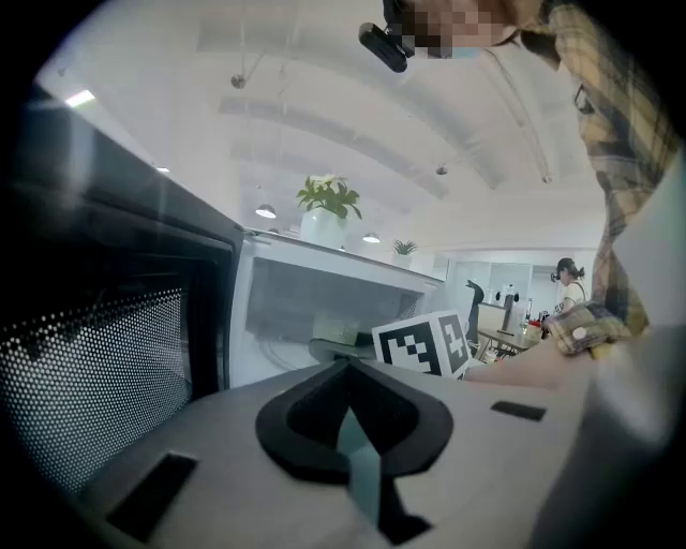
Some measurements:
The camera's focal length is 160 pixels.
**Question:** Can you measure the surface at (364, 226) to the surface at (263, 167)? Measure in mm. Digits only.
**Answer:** 3666

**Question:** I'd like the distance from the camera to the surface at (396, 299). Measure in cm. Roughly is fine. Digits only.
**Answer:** 35

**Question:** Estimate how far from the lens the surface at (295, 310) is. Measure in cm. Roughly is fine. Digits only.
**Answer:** 42

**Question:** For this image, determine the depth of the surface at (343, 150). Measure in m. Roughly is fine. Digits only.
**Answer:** 2.86

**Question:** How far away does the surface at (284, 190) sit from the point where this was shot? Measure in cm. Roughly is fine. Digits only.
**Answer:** 426

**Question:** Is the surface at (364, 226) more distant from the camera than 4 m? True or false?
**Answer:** true

